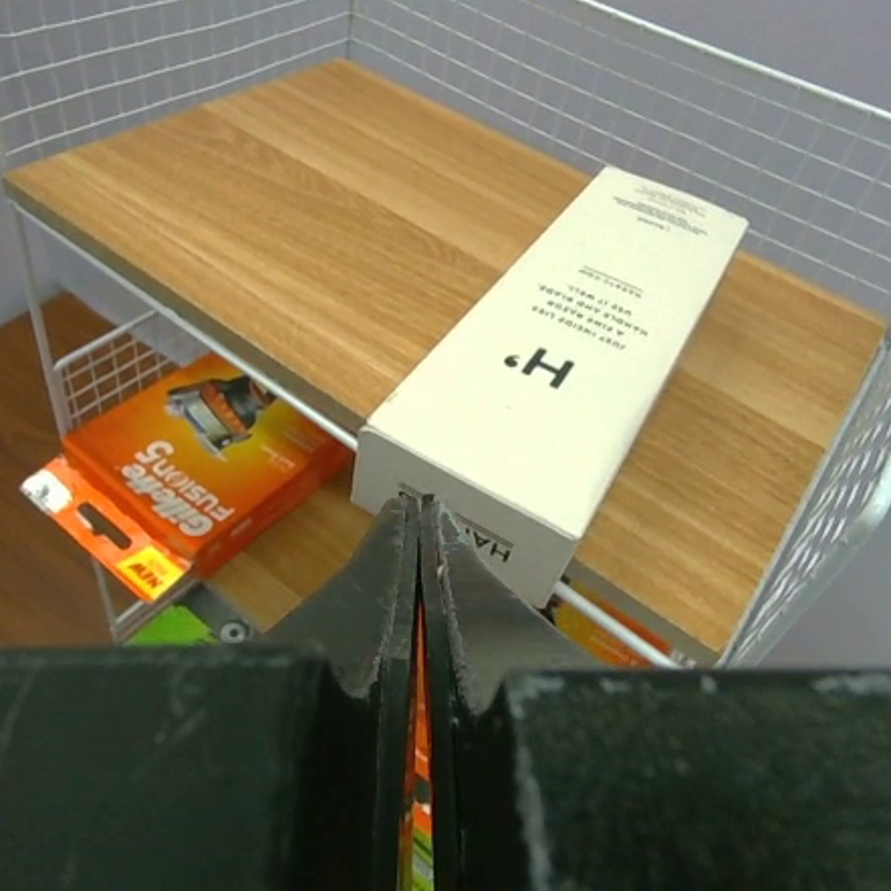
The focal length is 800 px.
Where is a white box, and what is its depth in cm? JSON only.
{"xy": [517, 422], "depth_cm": 19.3}
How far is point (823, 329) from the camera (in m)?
0.301
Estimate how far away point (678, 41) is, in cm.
30.7
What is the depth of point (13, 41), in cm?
26.9
